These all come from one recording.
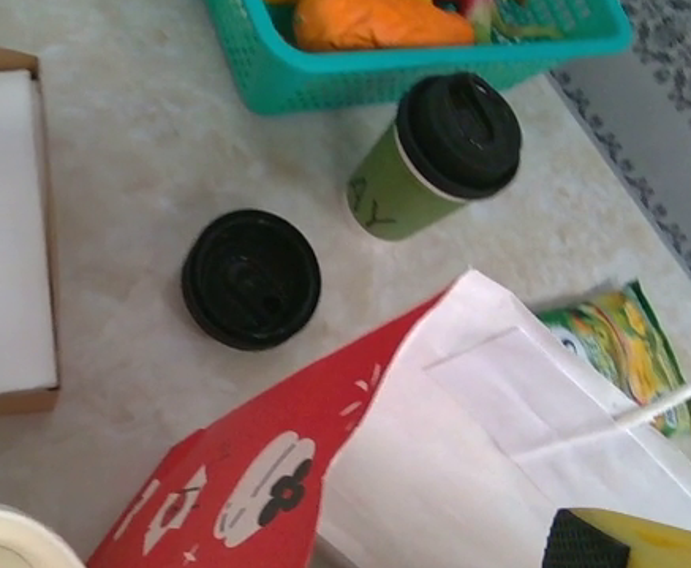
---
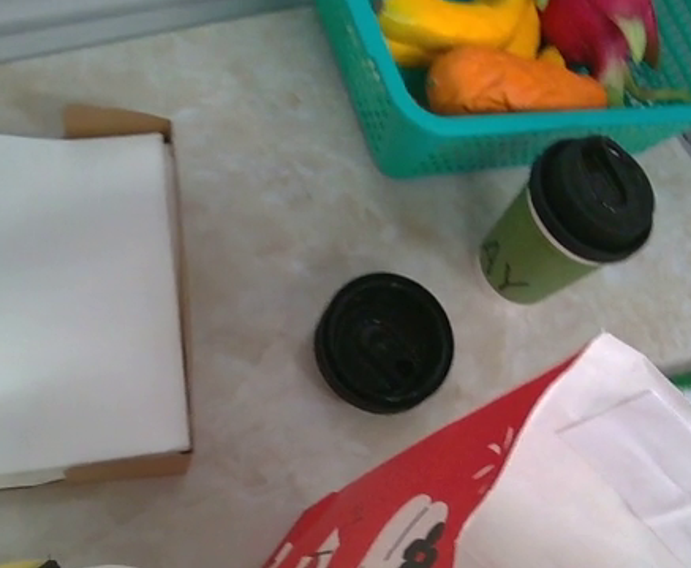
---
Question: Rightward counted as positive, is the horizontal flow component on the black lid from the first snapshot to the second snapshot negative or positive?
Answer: Positive.

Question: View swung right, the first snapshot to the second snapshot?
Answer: No.

